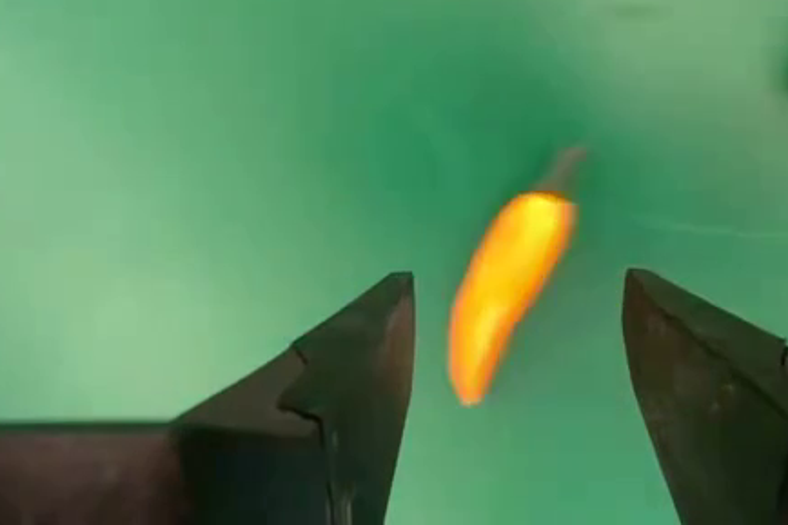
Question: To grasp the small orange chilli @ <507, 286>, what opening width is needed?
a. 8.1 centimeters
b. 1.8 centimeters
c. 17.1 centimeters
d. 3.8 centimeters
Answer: b. 1.8 centimeters

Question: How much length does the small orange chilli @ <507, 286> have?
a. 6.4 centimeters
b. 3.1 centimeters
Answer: a. 6.4 centimeters

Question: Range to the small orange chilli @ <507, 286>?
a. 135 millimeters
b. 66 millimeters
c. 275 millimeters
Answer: a. 135 millimeters

